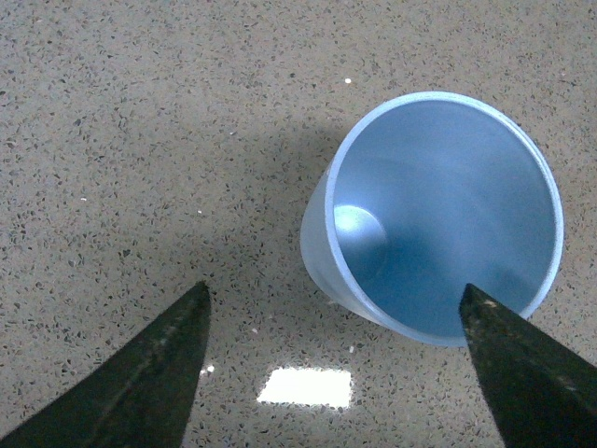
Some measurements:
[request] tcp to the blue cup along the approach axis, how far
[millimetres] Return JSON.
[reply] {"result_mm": 68}
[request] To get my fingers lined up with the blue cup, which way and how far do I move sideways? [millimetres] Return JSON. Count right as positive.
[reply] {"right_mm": 53}
